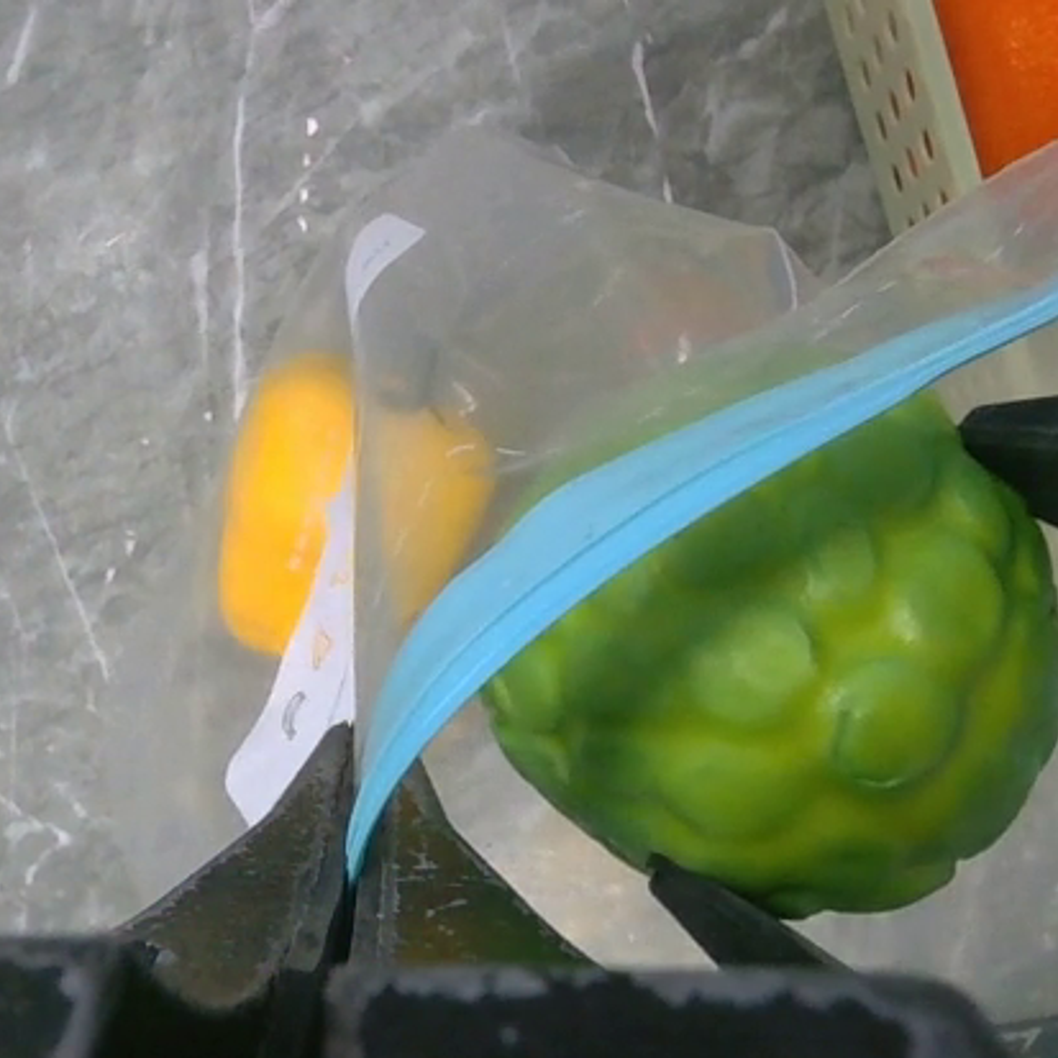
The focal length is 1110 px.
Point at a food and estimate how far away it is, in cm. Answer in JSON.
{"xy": [780, 716], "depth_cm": 11.4}
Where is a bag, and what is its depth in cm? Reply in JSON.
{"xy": [569, 365], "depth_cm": 33.6}
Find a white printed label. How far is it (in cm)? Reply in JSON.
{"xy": [388, 231], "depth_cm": 34.2}
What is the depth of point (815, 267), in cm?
32.7
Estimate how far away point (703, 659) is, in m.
0.12
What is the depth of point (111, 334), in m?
0.36
